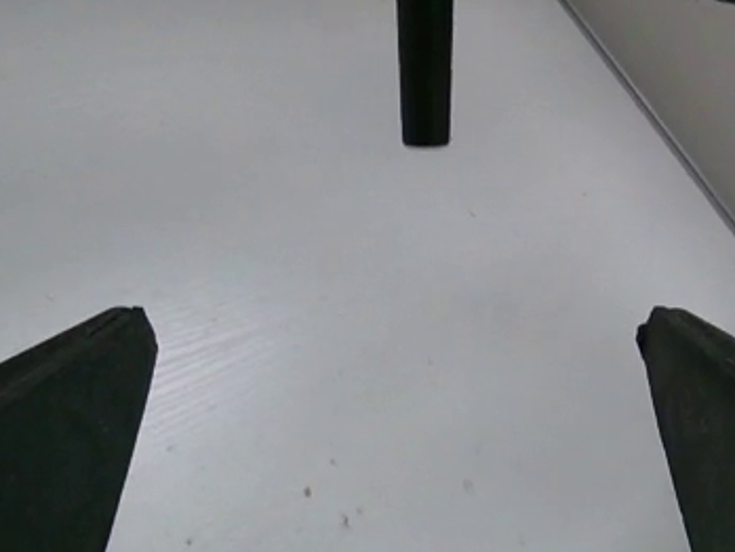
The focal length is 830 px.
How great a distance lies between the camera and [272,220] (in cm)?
54.6

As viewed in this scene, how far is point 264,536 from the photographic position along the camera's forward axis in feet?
1.441

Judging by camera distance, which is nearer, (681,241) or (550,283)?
(550,283)

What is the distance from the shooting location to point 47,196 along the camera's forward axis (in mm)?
477

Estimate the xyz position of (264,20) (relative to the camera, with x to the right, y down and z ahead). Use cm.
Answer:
(-8.0, -20.0, 64.0)

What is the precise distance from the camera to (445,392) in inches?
21.31

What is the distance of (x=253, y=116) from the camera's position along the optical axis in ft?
1.914

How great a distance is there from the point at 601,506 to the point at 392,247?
22.7 centimetres

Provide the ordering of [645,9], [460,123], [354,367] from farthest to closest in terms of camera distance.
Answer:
[645,9] > [460,123] > [354,367]

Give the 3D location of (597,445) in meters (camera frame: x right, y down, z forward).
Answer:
(0.163, 0.120, 0.580)

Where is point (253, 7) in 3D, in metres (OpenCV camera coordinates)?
(-0.088, -0.210, 0.642)

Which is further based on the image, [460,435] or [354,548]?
[460,435]

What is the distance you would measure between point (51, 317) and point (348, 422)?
17.5 cm

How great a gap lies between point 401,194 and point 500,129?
153mm

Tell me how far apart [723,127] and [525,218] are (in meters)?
0.343

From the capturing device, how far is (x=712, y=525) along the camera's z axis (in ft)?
0.377

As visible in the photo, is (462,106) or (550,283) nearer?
(550,283)

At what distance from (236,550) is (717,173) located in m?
0.691

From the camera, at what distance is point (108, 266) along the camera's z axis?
0.474 metres

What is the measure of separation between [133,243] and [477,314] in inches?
9.48

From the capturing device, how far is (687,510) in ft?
0.417

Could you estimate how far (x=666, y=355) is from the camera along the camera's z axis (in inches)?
5.37

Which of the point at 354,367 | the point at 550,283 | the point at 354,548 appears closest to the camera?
the point at 354,548
